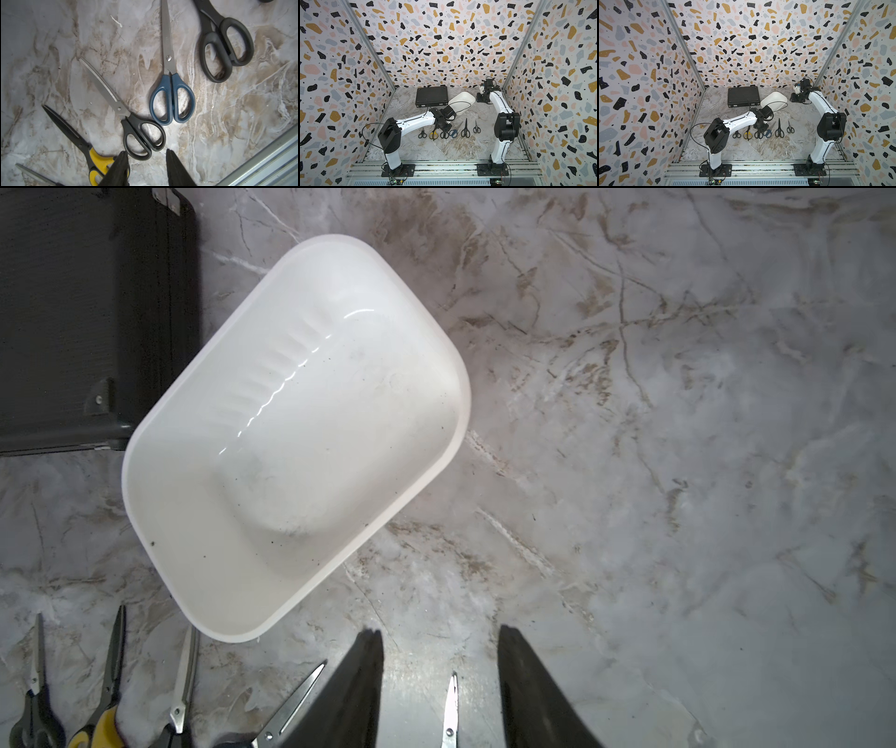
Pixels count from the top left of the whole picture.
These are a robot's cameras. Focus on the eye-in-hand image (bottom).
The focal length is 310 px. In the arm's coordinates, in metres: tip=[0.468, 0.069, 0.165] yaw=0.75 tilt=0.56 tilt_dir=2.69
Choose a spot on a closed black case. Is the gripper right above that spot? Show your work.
Closed black case: at (73, 308)
Spot straight below the gripper: (485, 549)
Error right in the image ≈ -0.312 m
Error up in the image ≈ 0.169 m
Image right, in the arm's axes = (cos(yaw), sin(yaw)) = (cos(0.75), sin(0.75)) = (0.732, 0.682)
Image up, in the arm's axes = (-sin(yaw), cos(yaw)) = (-0.682, 0.732)
Move = error right × image right + error up × image up = -0.312 × (0.732, 0.682) + 0.169 × (-0.682, 0.732) = (-0.344, -0.089) m
Goal = tip + move = (0.468, 0.069) + (-0.344, -0.089) = (0.124, -0.020) m
Length of the move = √((-0.344)² + (-0.089)²) = 0.355 m
Lined up (within 0.02 m)? 0.355 ≥ 0.02, so no
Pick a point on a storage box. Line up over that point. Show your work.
Storage box: at (300, 459)
Spot straight below the gripper: (485, 549)
Error right in the image ≈ -0.158 m
Error up in the image ≈ 0.065 m
Image right, in the arm's axes = (cos(yaw), sin(yaw)) = (cos(0.75), sin(0.75)) = (0.732, 0.682)
Image up, in the arm's axes = (-sin(yaw), cos(yaw)) = (-0.682, 0.732)
Move = error right × image right + error up × image up = -0.158 × (0.732, 0.682) + 0.065 × (-0.682, 0.732) = (-0.160, -0.060) m
Goal = tip + move = (0.468, 0.069) + (-0.160, -0.060) = (0.308, 0.009) m
Length of the move = √((-0.160)² + (-0.060)²) = 0.171 m
Lined up to begin with (within 0.02 m)? 0.171 ≥ 0.02, so no
